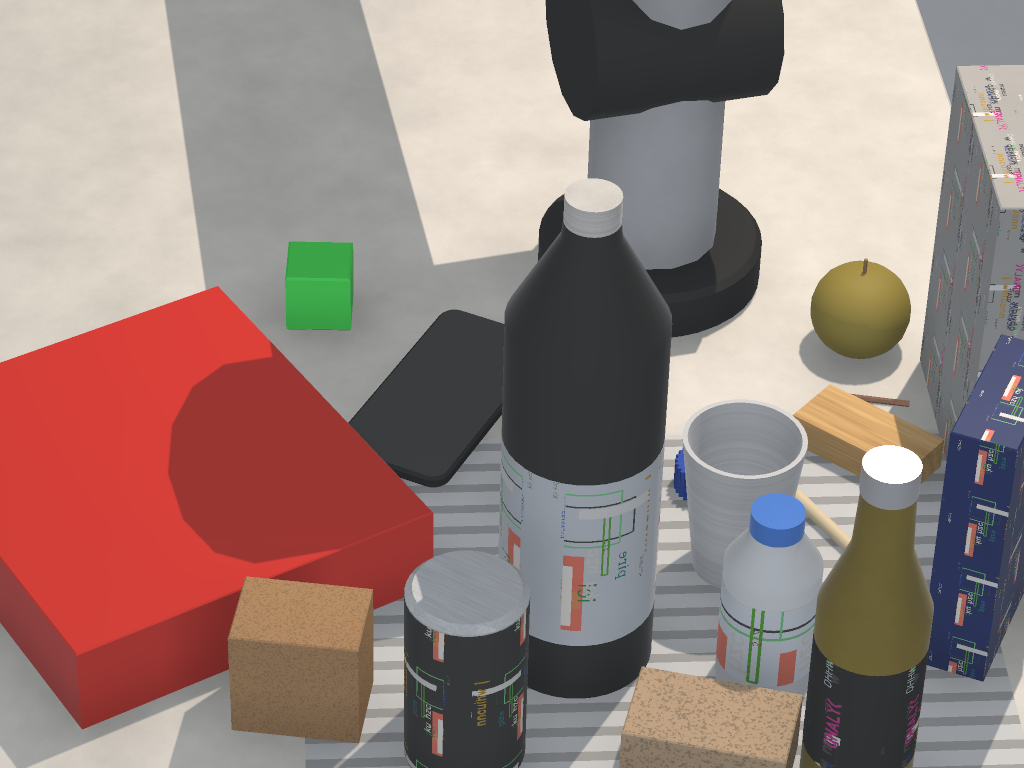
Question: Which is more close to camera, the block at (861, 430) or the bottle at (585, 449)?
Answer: the bottle

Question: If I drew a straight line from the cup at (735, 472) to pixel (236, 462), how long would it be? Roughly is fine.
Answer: approximately 29 centimetres

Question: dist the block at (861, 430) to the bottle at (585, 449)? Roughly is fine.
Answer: approximately 32 centimetres

